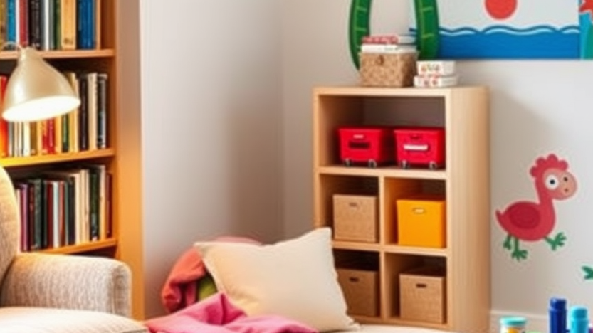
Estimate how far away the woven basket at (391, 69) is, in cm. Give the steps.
Endpoints: (359, 69), (416, 69)
Physical size: about 22.2 cm
Apparent size = 416 - 359 = 57 px
Focal length: about 1630 px
Depth = focal length * physical size / apparent size = 1630 * 22.2 / 57 = 634.8 cm
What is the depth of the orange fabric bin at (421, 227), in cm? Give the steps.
Endpoints: (421, 199), (421, 248)
Physical size: about 18.7 cm
Apparent size = 248 - 199 = 49 px
Depth = focal length * physical size / apparent size = 1630 * 18.7 / 49 = 622.1 cm
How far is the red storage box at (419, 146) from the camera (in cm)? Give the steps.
Endpoints: (394, 148), (445, 148)
Physical size: about 19.3 cm
Apparent size = 445 - 394 = 51 px
Depth = focal length * physical size / apparent size = 1630 * 19.3 / 51 = 616.8 cm
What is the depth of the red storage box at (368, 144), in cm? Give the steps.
Endpoints: (337, 147), (393, 147)
Physical size: about 21.7 cm
Apparent size = 393 - 337 = 56 px
Depth = focal length * physical size / apparent size = 1630 * 21.7 / 56 = 631.6 cm
